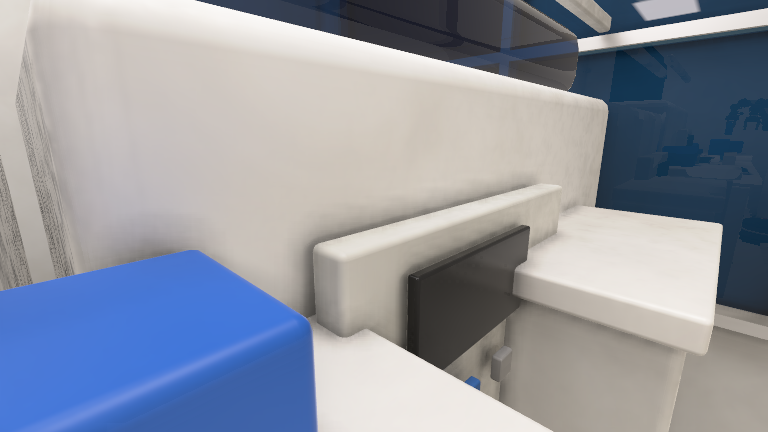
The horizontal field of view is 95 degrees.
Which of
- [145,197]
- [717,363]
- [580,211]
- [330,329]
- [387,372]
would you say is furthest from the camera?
[717,363]

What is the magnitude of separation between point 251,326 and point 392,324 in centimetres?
29.7

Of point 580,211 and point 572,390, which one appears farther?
point 580,211

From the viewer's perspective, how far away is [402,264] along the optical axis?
44.8cm

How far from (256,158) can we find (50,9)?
6.97 inches

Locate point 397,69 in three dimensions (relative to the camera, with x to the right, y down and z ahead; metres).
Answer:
(0.019, -0.204, 0.487)

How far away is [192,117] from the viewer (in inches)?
12.21

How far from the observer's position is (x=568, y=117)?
101.0 centimetres

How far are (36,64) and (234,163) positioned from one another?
0.155m

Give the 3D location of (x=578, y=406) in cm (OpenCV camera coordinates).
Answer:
(36.4, 35.6, 65.5)

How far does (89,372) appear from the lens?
145mm

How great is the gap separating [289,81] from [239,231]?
0.166 metres

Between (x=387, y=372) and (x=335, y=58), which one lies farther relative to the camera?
(x=335, y=58)

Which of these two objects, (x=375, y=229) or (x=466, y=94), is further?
(x=466, y=94)

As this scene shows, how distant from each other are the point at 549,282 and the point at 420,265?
0.921 feet

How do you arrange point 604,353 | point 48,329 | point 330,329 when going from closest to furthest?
point 48,329 → point 330,329 → point 604,353

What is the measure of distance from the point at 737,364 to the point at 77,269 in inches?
73.70

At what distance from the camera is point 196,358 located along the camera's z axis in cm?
15.5

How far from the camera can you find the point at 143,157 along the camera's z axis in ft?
0.947

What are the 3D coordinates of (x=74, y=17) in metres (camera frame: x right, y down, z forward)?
(-0.223, -0.143, 0.253)

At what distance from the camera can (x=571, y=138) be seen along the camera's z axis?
105.9cm

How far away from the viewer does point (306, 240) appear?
42.0 cm

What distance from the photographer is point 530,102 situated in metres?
0.809
